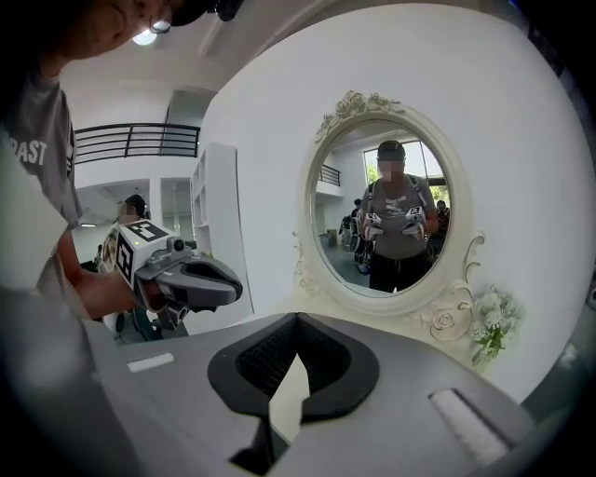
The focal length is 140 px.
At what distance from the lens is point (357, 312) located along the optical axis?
1.478 feet

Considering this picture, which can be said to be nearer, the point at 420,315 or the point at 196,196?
the point at 420,315

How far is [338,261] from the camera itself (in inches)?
20.08

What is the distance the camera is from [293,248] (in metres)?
0.654

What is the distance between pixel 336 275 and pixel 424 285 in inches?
11.70

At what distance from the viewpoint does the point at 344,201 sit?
0.455 m

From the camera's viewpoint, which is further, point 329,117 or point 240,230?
point 240,230

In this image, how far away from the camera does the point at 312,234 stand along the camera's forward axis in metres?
0.568

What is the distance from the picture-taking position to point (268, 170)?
0.723 m

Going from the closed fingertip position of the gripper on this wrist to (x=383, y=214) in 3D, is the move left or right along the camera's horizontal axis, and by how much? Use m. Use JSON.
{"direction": "right", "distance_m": 0.258}

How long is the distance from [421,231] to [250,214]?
95.5cm

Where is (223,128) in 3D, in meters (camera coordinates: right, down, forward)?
(-0.855, -1.278, 1.230)

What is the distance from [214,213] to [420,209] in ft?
3.845

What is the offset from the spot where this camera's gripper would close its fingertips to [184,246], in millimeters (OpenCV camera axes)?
(-168, -44, 76)

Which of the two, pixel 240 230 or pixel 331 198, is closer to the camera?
pixel 331 198

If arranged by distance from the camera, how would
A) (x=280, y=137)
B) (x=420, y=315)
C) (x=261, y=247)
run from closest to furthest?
(x=420, y=315)
(x=280, y=137)
(x=261, y=247)

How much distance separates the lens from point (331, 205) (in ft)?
1.614

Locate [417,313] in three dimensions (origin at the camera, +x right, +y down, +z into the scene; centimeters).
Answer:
(35.1, 21.5, 31.0)

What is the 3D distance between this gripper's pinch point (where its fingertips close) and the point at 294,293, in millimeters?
606

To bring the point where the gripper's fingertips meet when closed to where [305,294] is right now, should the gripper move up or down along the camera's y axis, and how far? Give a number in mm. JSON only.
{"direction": "down", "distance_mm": 198}

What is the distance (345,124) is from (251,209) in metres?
0.753

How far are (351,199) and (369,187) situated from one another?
2.73 inches

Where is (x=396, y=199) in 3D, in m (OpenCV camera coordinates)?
(0.275, -0.114, 0.340)

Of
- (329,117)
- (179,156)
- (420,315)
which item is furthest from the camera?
(179,156)

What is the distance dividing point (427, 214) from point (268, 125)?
0.872 meters

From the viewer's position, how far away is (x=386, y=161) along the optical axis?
0.332 metres

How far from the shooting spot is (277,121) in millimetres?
605
